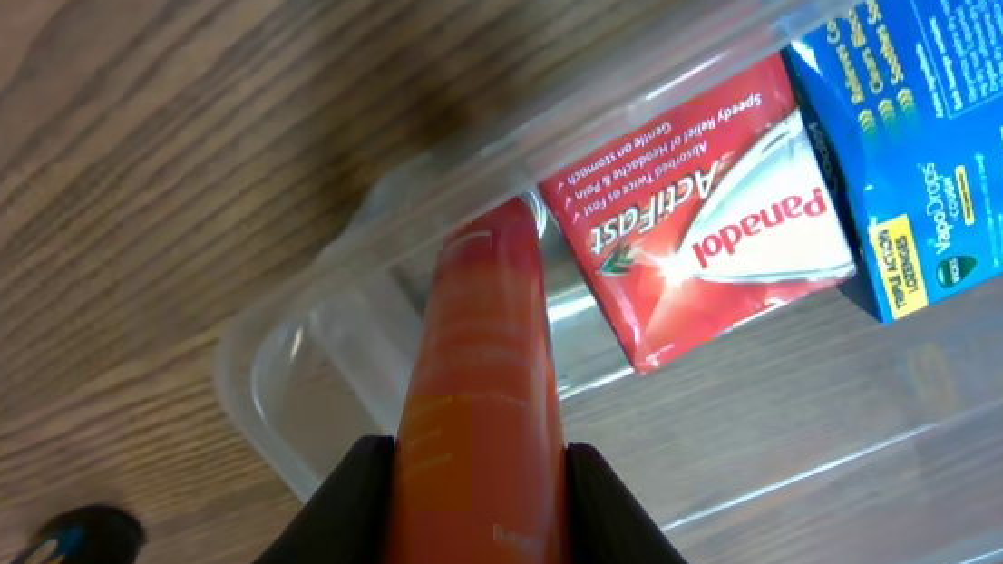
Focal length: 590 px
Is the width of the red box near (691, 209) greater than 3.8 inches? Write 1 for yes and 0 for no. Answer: 0
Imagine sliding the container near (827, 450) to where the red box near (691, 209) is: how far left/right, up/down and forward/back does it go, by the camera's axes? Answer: Left by 3.5 inches, up by 3.7 inches and back by 3.3 inches
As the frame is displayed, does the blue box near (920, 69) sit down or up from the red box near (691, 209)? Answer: Up
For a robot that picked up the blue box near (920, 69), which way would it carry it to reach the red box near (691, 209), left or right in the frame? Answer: Left
